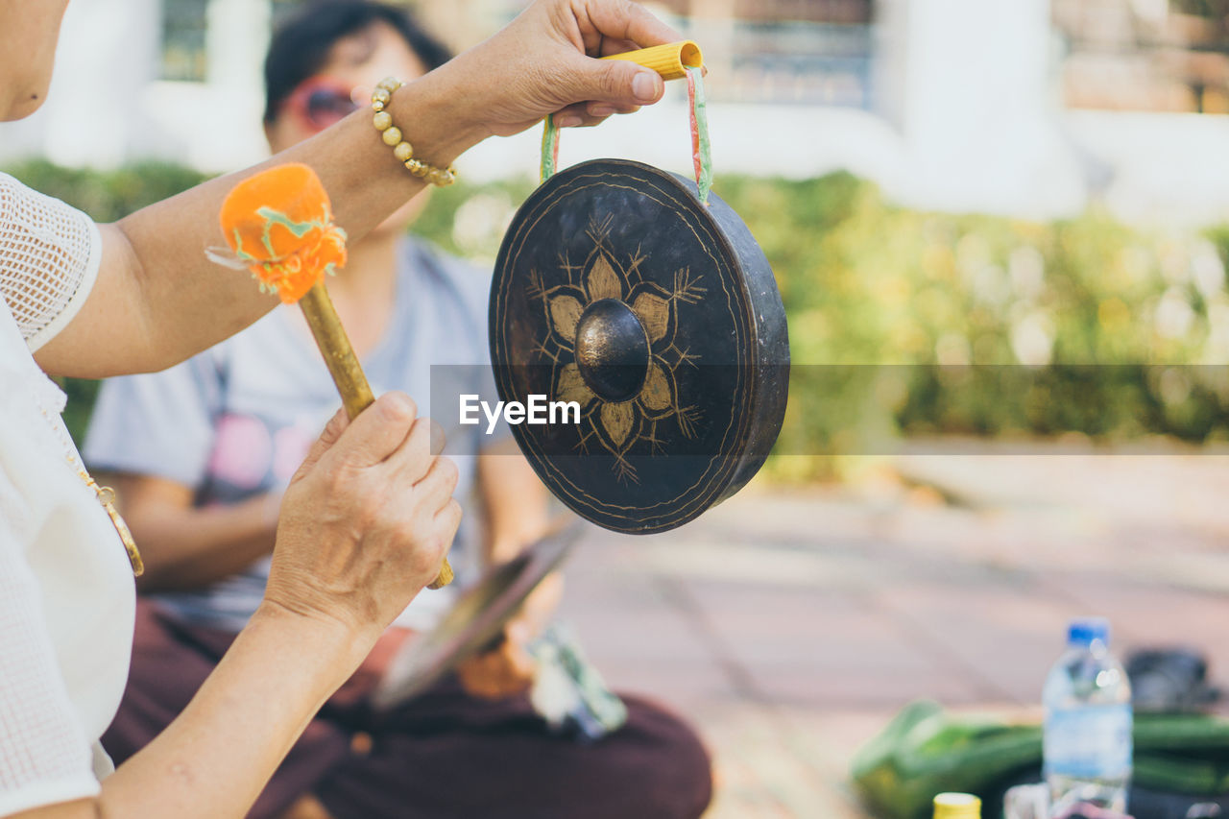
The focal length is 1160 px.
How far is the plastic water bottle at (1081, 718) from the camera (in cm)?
212.7
